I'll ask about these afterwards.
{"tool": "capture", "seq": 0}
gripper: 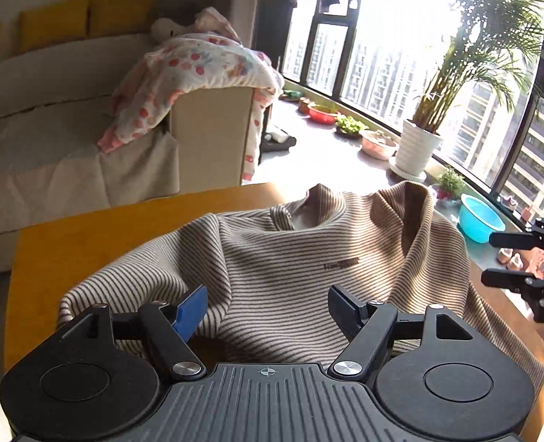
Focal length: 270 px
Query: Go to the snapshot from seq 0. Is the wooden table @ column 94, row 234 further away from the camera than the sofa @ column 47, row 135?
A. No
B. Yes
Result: A. No
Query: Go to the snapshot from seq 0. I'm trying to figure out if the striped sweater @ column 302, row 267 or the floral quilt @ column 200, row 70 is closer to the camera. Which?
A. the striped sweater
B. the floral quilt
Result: A. the striped sweater
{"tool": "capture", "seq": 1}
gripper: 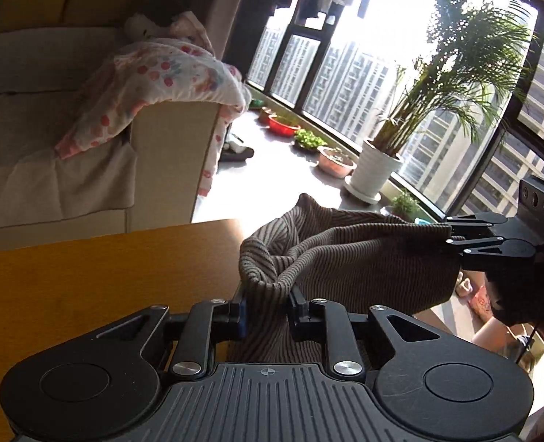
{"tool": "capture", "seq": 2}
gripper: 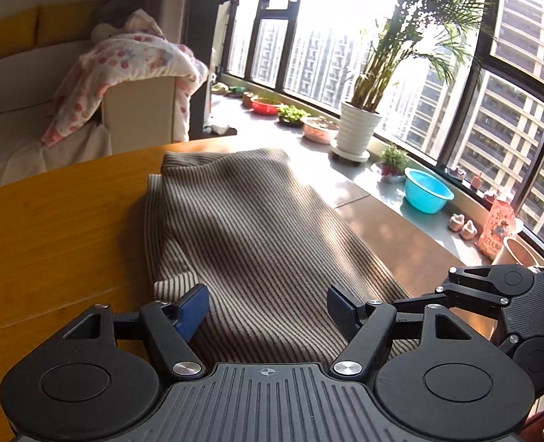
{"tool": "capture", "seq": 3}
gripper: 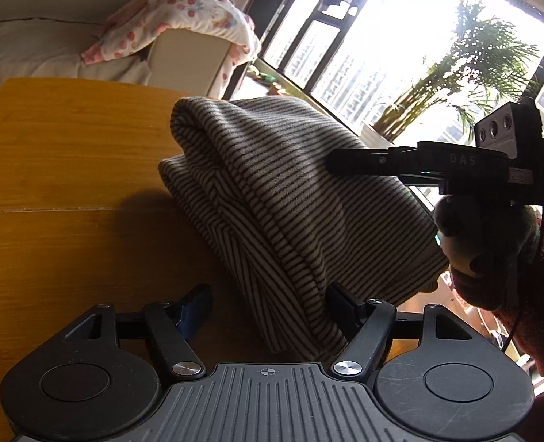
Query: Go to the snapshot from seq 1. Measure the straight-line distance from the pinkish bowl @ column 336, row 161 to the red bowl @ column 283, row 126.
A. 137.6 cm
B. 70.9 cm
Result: B. 70.9 cm
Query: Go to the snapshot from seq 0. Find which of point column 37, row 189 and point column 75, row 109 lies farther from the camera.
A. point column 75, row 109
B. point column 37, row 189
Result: A. point column 75, row 109
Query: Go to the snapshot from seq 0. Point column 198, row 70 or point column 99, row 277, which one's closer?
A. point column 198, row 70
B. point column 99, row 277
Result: B. point column 99, row 277
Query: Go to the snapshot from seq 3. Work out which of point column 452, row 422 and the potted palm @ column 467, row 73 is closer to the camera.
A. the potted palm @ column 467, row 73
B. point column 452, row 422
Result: B. point column 452, row 422
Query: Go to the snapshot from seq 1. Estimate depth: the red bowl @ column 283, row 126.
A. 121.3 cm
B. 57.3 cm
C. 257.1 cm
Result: C. 257.1 cm
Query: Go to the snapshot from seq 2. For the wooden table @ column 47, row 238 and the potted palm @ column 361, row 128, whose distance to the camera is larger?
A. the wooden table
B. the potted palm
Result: B. the potted palm
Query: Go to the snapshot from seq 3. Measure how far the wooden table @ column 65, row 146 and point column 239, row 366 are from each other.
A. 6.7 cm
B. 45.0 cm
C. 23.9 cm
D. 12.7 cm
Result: C. 23.9 cm
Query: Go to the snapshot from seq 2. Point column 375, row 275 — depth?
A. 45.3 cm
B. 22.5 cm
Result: B. 22.5 cm
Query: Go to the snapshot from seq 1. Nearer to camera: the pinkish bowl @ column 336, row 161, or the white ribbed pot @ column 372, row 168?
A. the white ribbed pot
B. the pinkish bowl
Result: A. the white ribbed pot
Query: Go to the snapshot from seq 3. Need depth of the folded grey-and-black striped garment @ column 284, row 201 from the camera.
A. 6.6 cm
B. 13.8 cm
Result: B. 13.8 cm
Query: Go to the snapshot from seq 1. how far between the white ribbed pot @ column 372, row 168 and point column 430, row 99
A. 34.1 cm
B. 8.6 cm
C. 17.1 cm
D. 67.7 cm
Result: D. 67.7 cm
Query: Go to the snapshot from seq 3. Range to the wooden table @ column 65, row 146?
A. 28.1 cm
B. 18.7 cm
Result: B. 18.7 cm
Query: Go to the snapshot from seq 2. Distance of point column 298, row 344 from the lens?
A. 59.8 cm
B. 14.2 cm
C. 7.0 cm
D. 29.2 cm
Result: B. 14.2 cm
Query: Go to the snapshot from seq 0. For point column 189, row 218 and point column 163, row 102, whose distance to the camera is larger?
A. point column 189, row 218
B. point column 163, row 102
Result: B. point column 163, row 102
